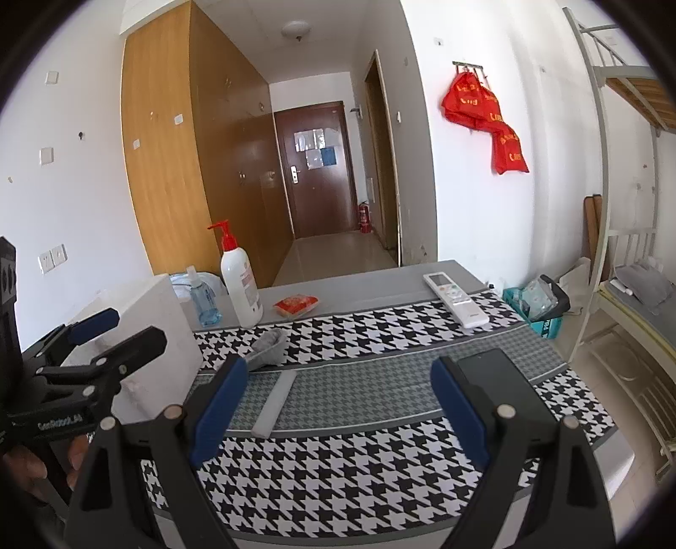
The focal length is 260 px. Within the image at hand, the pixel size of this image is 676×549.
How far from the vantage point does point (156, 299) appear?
0.282 m

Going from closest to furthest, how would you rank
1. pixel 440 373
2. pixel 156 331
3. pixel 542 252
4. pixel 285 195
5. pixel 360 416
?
1. pixel 440 373
2. pixel 156 331
3. pixel 360 416
4. pixel 542 252
5. pixel 285 195

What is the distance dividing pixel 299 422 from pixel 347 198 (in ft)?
12.343

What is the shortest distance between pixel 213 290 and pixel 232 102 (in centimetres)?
160.3

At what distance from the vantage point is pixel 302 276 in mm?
2605

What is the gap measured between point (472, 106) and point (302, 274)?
7.028ft

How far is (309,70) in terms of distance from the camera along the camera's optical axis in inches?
104.01

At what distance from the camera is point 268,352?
337mm

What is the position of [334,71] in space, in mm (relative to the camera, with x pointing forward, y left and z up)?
(2776, 52, 3121)

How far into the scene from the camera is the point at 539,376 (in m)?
0.244

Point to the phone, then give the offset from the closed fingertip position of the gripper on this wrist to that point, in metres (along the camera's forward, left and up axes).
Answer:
[499, 380], offset (0.118, -0.187, -0.073)

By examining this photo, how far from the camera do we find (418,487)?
0.172 meters

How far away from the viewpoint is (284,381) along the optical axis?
318 mm

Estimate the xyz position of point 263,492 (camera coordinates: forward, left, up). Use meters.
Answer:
(0.183, 0.072, -0.196)

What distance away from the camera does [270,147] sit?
287.6 cm

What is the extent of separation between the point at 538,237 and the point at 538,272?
269 mm

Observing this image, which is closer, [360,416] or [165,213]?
[360,416]

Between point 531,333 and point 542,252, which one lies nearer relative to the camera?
point 531,333
